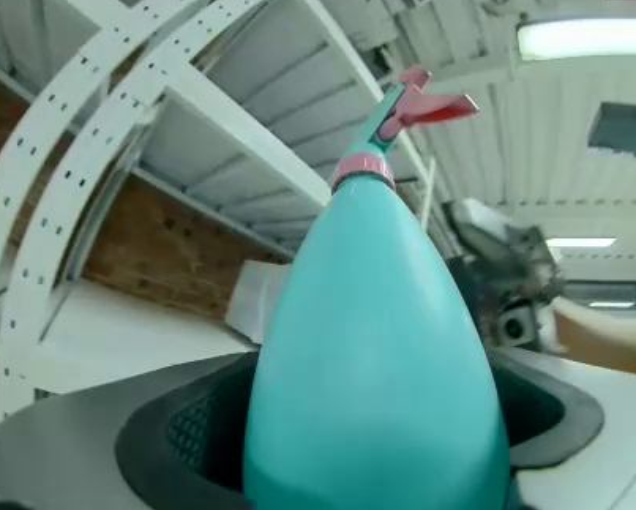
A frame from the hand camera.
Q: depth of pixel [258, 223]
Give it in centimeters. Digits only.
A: 99.1
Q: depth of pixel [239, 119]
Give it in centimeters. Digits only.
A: 36.2
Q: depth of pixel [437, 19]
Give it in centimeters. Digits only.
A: 92.3
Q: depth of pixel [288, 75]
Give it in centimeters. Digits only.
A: 69.7
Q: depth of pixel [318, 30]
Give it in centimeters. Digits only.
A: 49.6
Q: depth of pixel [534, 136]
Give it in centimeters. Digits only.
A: 133.5
